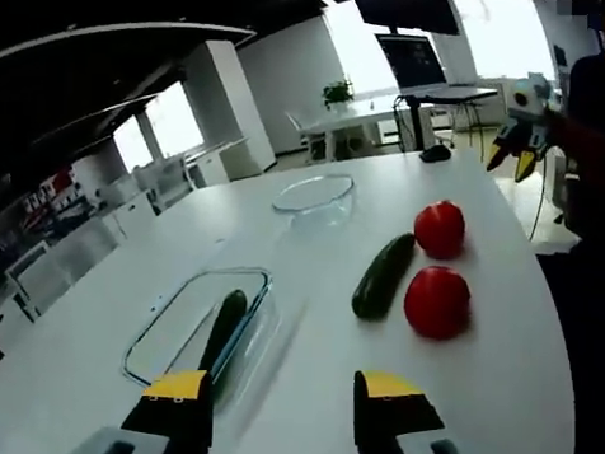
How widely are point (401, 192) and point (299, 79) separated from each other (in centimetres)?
452.2

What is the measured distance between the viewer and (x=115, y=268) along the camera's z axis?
661 millimetres

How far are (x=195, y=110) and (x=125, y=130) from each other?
2581 mm

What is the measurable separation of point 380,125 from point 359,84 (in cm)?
78.2

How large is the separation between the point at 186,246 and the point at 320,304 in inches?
17.42

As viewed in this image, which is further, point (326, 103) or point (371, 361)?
point (326, 103)

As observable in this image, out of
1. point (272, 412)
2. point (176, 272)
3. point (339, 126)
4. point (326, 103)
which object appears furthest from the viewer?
point (326, 103)

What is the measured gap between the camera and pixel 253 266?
45.4 centimetres

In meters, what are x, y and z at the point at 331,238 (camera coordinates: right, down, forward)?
(0.050, 0.020, 0.465)

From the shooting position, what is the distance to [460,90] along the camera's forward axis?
0.774 metres

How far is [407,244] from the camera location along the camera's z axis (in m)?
0.351

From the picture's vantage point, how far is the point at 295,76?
4.277m

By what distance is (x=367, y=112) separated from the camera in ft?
7.216

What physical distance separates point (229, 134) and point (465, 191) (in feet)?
13.722

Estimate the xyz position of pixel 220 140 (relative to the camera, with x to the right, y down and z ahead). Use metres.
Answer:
(-1.351, -1.468, 4.222)

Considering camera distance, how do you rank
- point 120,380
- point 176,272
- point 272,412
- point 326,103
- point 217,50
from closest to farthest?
point 272,412 < point 120,380 < point 176,272 < point 326,103 < point 217,50

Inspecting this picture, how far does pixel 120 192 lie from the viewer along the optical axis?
2130 mm

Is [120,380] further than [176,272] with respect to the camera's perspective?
No

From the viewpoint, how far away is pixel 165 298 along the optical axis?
43.8cm

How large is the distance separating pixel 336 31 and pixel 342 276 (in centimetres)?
472.3

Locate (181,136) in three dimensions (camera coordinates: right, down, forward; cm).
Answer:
(-236.7, -182.8, 475.3)

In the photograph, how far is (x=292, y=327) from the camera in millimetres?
306

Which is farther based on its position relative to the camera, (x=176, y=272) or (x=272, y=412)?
(x=176, y=272)
